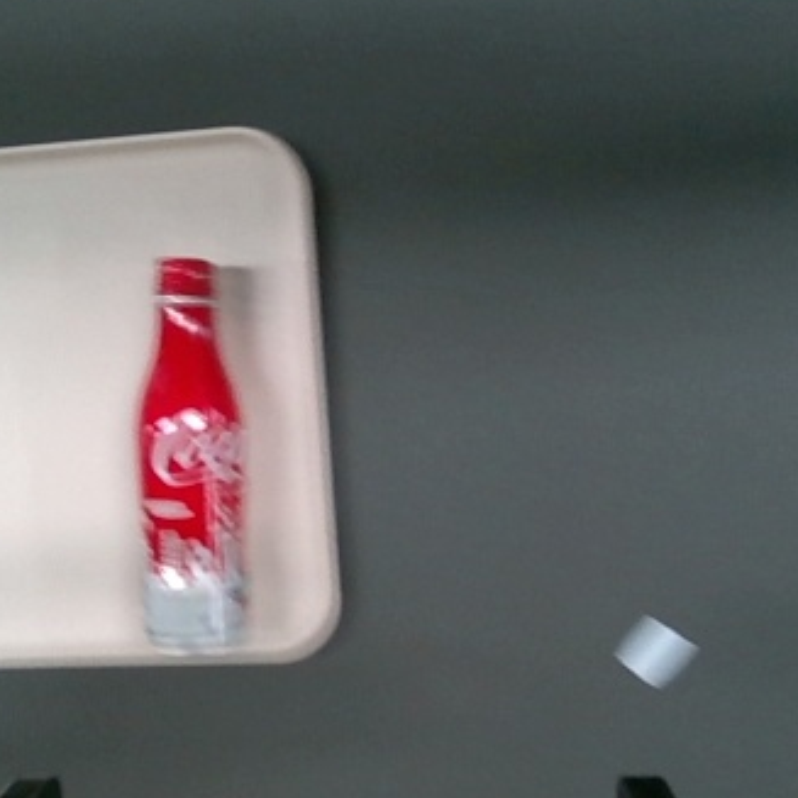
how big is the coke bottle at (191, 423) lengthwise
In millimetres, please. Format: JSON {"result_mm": 196}
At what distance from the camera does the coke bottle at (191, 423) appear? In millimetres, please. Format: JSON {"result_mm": 458}
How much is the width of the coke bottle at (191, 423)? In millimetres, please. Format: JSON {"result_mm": 50}
